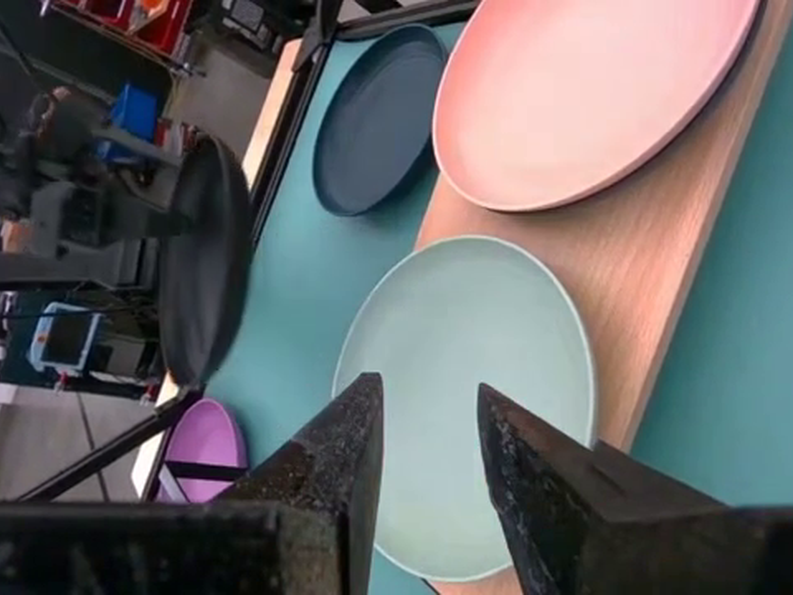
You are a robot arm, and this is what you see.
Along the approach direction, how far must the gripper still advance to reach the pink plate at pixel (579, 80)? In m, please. around 0.268 m
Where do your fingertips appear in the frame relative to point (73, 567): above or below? above
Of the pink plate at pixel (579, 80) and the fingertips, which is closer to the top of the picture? the pink plate at pixel (579, 80)
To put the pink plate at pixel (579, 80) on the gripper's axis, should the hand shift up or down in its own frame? up
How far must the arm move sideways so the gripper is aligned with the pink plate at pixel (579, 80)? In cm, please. right 12.1 cm
